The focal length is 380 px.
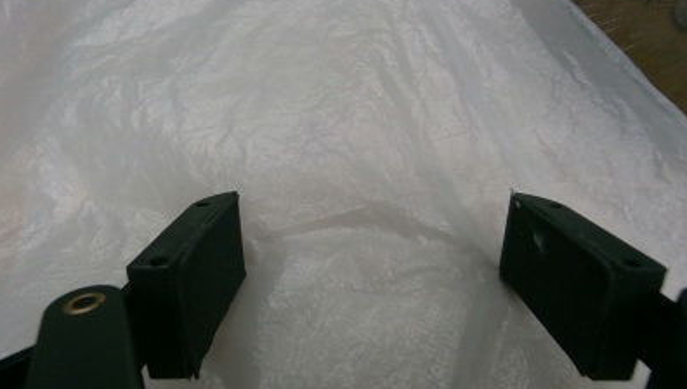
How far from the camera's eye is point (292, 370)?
0.109 m

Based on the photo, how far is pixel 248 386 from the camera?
103 mm

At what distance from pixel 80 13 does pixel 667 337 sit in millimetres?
228

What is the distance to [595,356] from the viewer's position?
0.070m

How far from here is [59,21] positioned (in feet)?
0.545

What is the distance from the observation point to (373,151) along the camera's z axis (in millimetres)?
142

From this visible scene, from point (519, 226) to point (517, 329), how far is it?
0.102 ft

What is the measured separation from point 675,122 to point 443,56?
9.1cm

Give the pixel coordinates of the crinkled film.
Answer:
(349,118)

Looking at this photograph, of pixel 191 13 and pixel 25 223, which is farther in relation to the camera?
pixel 191 13

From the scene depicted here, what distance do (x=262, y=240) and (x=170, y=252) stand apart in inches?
2.40

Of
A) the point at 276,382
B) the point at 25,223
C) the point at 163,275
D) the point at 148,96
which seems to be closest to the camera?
the point at 163,275

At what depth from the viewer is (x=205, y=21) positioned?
6.69 inches

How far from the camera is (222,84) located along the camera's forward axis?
155mm

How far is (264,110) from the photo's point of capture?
0.492ft

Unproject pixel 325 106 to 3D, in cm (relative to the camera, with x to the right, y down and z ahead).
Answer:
(-0.7, -3.5, 15.1)

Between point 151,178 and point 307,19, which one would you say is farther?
point 307,19

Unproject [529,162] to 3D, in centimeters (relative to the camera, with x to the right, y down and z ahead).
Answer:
(7.1, -1.2, 14.5)
